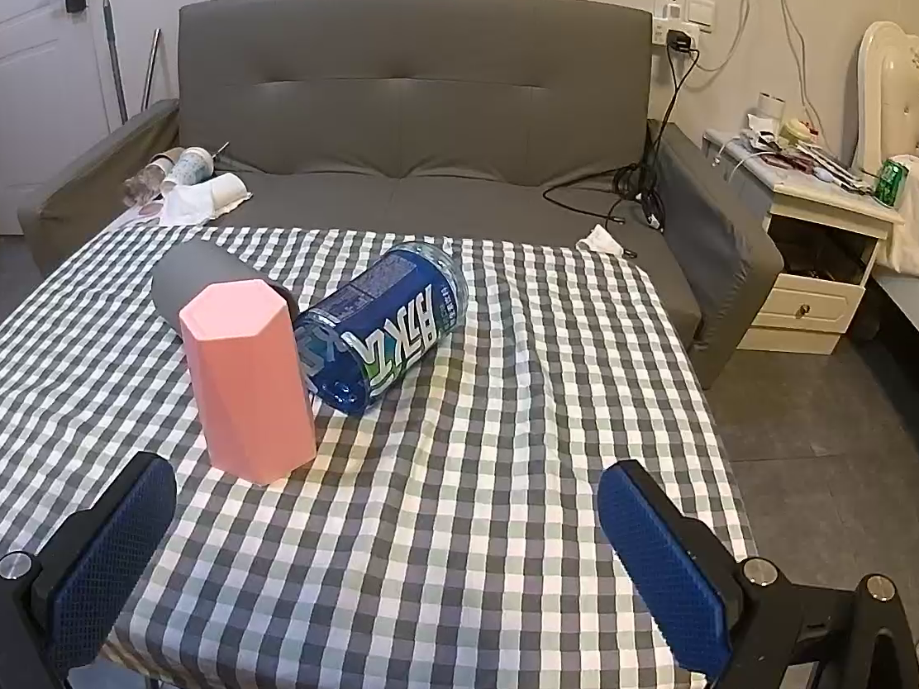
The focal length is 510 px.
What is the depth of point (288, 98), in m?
1.120
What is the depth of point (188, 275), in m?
0.315
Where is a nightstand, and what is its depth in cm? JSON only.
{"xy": [809, 239], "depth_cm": 98.8}
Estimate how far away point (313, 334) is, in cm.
28.0
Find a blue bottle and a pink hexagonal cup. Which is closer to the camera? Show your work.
Blue bottle: pixel (387, 318), depth ≈ 28.1 cm
Pink hexagonal cup: pixel (235, 329), depth ≈ 21.9 cm
Compare the depths: 21.9 < 28.1
Closer to the camera: pink hexagonal cup
